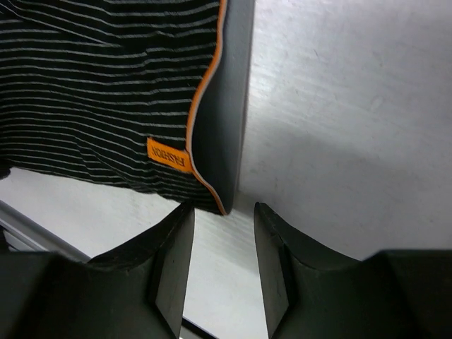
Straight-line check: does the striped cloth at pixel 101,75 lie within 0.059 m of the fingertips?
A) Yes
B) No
B
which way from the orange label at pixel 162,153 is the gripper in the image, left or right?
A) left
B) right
B
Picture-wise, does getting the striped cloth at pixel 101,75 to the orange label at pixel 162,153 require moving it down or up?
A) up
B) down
B
